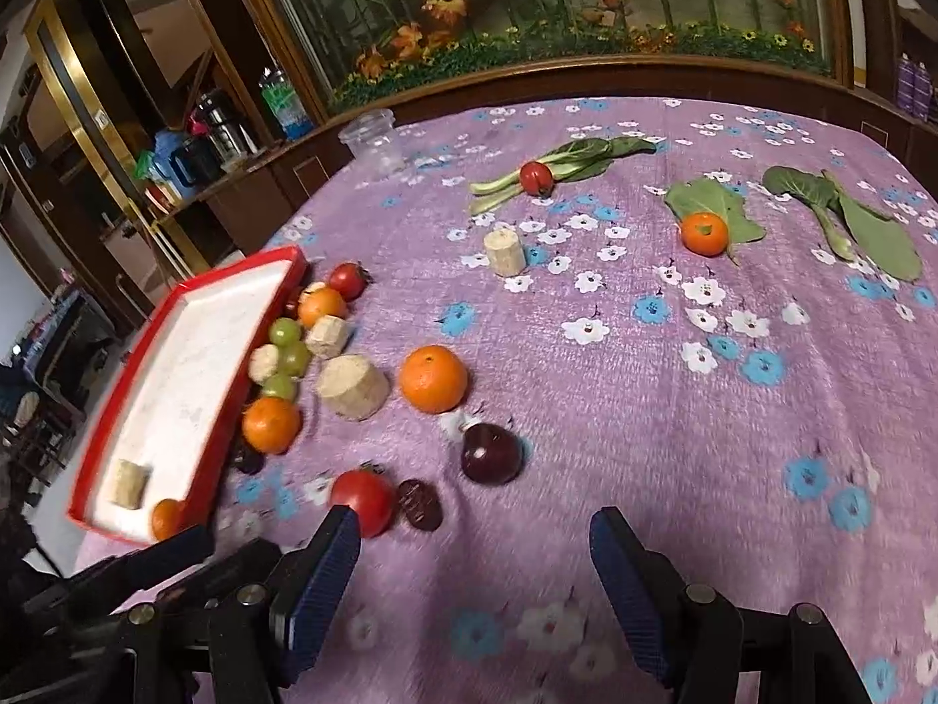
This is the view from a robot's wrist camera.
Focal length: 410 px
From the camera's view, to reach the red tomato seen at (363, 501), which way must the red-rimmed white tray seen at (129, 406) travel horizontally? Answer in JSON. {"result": "right"}
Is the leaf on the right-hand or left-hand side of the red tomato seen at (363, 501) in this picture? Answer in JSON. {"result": "right"}
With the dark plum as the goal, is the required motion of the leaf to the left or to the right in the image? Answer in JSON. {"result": "left"}
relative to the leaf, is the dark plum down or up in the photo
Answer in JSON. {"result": "down"}
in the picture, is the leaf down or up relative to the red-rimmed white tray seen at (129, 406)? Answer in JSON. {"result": "up"}
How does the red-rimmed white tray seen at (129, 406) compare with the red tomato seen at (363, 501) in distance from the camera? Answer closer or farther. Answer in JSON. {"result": "farther"}
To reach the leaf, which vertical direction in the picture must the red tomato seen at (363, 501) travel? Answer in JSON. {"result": "up"}
